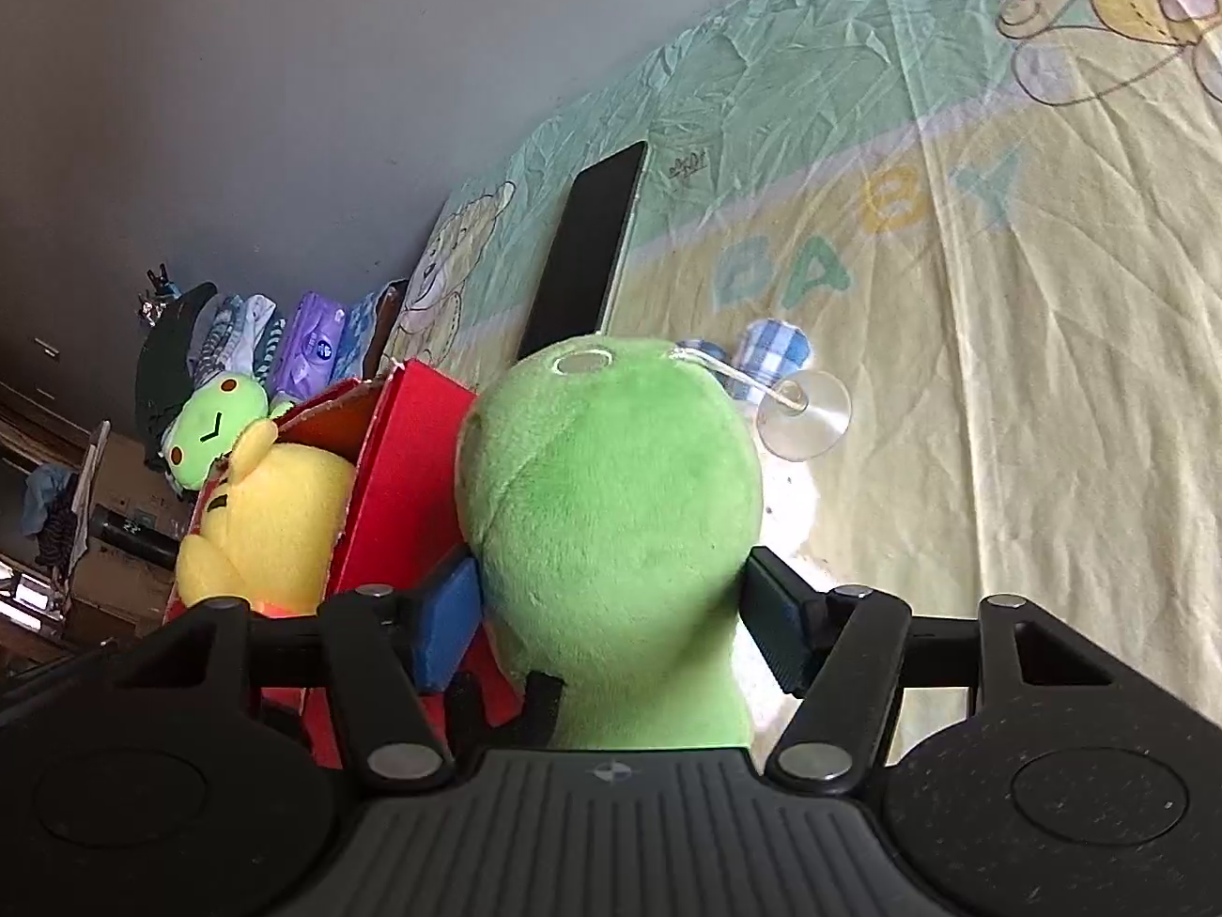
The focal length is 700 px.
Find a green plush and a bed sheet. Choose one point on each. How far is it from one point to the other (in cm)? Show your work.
Green plush: at (607, 487), depth ≈ 11.8 cm
Bed sheet: at (1035, 147), depth ≈ 24.1 cm
Difference across the image ≈ 21.1 cm
Depth difference = 24.1 - 11.8 = 12.3 cm
Straight-line distance = √(difference across the image² + depth difference²) = √(21.1² + 12.3²) = 24.4 cm
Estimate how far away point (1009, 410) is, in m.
0.210
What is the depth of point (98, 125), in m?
0.707
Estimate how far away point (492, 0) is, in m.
0.533
